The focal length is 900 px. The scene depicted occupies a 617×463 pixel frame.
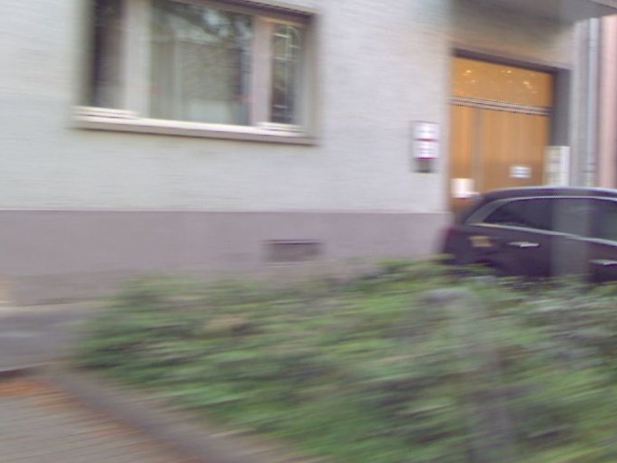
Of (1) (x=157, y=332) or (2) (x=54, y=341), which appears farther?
(2) (x=54, y=341)

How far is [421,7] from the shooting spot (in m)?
11.9

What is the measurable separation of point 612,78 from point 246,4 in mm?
7096

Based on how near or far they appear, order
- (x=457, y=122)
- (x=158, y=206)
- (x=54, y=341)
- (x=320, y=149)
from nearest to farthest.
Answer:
1. (x=54, y=341)
2. (x=158, y=206)
3. (x=320, y=149)
4. (x=457, y=122)

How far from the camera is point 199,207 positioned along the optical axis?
32.2ft

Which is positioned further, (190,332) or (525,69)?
(525,69)

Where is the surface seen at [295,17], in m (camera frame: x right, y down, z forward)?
(-0.15, -2.47, 10.77)

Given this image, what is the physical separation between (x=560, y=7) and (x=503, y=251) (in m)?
6.10

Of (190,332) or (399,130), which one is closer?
(190,332)

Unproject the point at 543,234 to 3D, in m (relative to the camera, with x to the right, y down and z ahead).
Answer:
(2.22, 0.03, 8.51)

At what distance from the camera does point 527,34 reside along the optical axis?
13.4 m

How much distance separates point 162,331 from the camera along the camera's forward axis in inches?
240

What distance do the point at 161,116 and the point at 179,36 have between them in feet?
3.67

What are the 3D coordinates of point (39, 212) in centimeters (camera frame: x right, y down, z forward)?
(-256, -18, 867)

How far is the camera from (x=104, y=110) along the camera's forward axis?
9283 mm

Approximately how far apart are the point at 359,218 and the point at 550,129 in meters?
4.65

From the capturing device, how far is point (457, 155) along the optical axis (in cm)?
1296

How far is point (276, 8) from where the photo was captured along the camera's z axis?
1054 cm

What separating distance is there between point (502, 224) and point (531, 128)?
644 cm

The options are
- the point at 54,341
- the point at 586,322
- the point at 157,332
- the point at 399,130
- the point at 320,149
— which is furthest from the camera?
the point at 399,130

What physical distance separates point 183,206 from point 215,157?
0.66m

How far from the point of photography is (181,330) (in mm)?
6028

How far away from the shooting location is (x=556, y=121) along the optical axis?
14339mm
